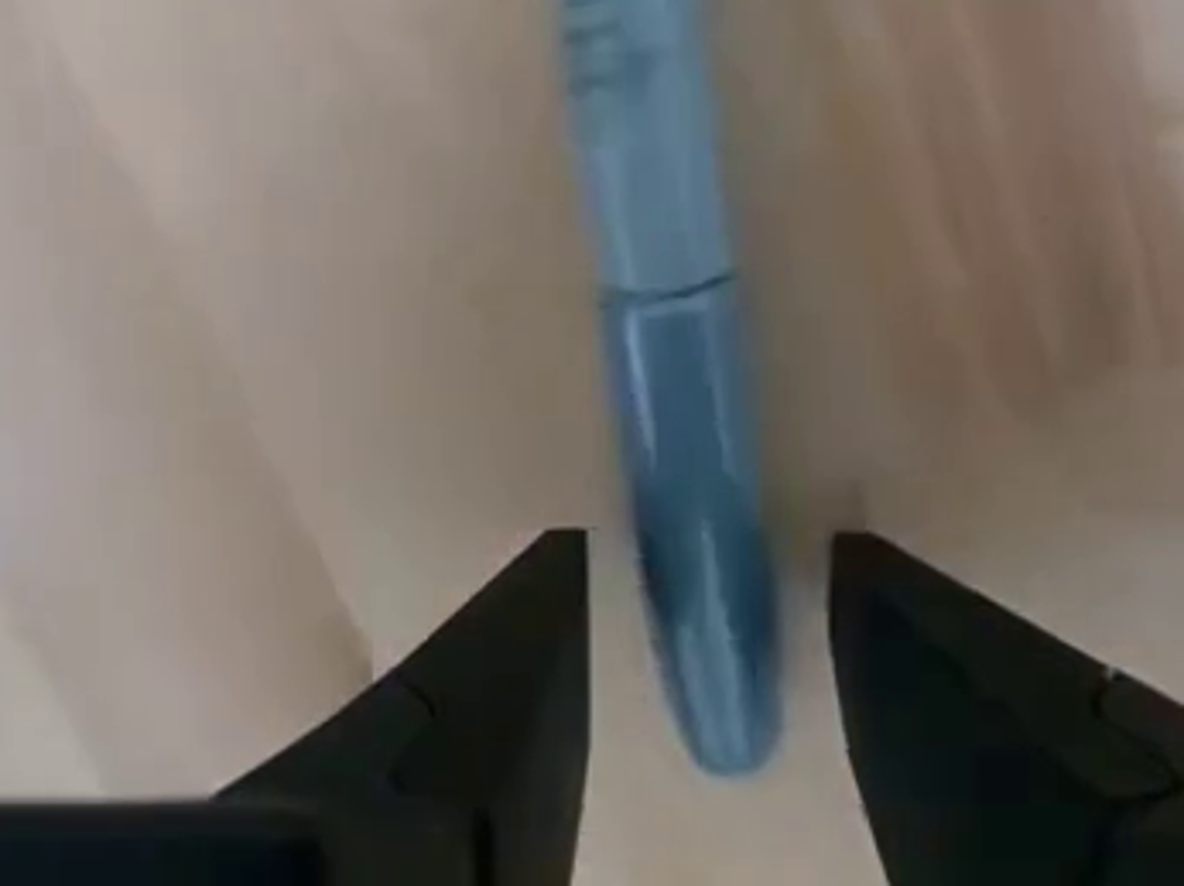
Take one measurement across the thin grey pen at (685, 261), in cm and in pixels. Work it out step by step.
Actual size ≈ 1.2 cm
Edge pixels: (603, 274), (732, 254)
Size in pixels = √((732 - 603)² + (274 - 254)²) = 131 px
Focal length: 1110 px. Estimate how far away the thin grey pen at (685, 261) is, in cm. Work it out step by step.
Depth = focal length × actual size / size in pixels = 1110 × 1.2 / 131 = 10.2 cm
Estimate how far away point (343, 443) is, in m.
0.123
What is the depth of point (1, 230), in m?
0.124
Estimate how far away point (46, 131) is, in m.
0.118
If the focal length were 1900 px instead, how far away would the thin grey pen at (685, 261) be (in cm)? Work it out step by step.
Depth = focal length × actual size / size in pixels = 1900 × 1.2 / 131 = 17.4 cm
